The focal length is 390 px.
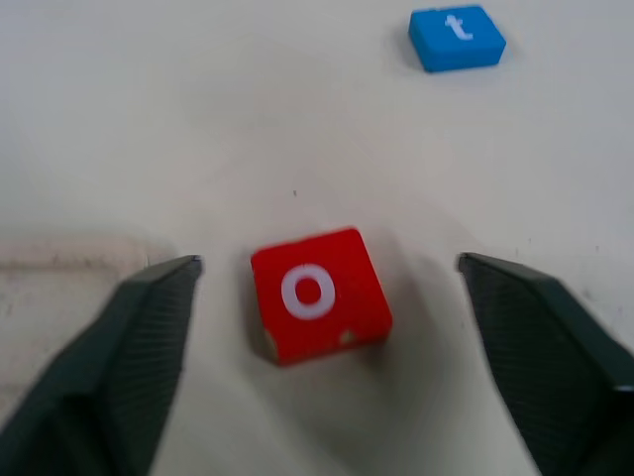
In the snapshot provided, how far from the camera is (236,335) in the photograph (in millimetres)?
105

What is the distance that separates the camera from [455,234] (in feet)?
0.386

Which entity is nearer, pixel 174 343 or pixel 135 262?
pixel 174 343

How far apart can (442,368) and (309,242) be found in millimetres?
47

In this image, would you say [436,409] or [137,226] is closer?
[436,409]

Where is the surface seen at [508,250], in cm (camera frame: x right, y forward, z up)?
(5.8, 11.4, -0.4)

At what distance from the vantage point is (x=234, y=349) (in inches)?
4.04

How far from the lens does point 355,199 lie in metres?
0.127

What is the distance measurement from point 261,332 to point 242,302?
10 mm

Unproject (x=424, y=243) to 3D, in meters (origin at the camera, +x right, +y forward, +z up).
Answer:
(0.034, 0.117, -0.002)

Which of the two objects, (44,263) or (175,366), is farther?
(44,263)

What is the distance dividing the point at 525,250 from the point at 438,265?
26 millimetres

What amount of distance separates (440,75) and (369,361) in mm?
119

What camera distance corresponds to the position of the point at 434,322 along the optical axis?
0.340ft

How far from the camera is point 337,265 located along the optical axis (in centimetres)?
10.6

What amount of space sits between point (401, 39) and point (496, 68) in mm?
43

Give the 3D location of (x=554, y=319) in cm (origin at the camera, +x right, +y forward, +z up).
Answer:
(4.1, 6.6, -1.4)

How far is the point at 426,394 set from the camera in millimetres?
94

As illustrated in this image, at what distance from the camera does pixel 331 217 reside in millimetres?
124

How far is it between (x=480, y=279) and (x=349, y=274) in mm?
32

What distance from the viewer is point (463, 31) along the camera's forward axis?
0.157 meters
